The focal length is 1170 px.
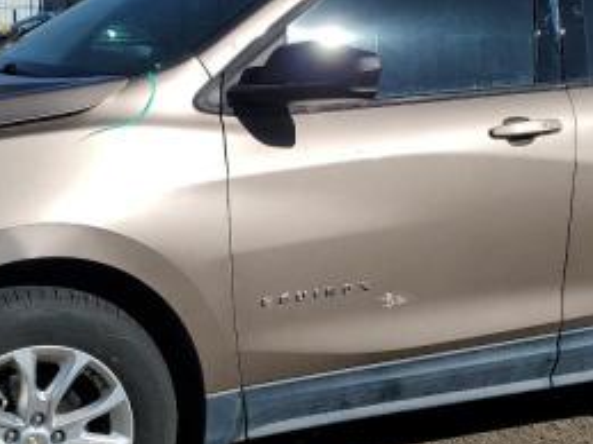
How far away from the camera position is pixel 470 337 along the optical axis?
3585 mm

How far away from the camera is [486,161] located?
3509 millimetres

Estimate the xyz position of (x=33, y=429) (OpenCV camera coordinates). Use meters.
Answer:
(-0.67, 0.53, 2.97)

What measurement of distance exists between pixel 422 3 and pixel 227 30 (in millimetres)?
653

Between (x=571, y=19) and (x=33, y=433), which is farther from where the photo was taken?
(x=571, y=19)

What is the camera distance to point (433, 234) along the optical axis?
343cm

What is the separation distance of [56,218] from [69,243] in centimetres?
7

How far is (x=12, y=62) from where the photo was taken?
3.77 m

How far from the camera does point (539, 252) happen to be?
364 centimetres

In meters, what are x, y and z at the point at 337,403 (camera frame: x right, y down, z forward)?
(0.12, 0.54, 3.44)

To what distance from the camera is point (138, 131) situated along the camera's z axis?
305cm

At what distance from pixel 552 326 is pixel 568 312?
0.07 metres

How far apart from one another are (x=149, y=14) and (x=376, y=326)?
4.05ft

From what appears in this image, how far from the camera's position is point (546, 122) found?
3.62 meters

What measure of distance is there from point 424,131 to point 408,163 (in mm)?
118

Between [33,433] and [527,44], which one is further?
[527,44]

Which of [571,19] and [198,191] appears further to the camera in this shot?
[571,19]

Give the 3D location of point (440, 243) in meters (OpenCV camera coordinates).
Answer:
(0.42, 0.06, 3.45)

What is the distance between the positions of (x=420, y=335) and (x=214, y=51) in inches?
40.6

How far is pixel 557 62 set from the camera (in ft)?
12.3

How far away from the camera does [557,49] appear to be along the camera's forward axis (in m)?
3.76
